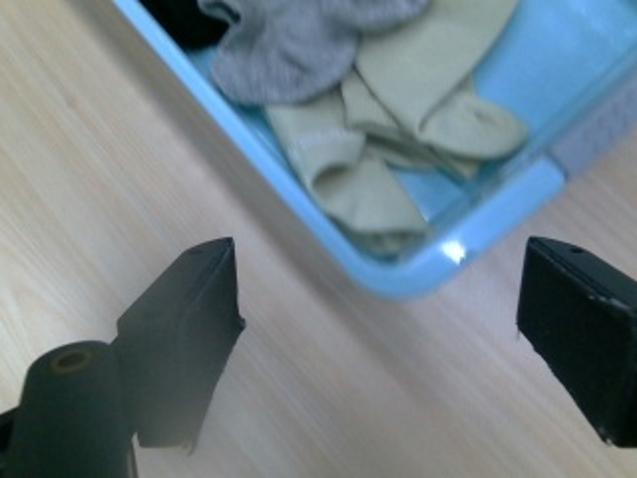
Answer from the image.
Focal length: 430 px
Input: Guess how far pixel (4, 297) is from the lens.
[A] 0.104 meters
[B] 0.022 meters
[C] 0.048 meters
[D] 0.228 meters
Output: [D] 0.228 meters
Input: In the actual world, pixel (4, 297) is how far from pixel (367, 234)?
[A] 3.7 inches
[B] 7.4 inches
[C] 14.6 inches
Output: [B] 7.4 inches
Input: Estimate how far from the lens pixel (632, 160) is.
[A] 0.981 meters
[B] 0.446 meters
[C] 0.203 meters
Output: [C] 0.203 meters
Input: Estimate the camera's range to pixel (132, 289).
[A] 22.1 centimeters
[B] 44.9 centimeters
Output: [A] 22.1 centimeters
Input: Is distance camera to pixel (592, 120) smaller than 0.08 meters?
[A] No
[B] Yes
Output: [A] No
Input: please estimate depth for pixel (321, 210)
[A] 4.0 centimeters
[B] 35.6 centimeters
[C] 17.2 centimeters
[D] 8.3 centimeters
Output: [C] 17.2 centimeters
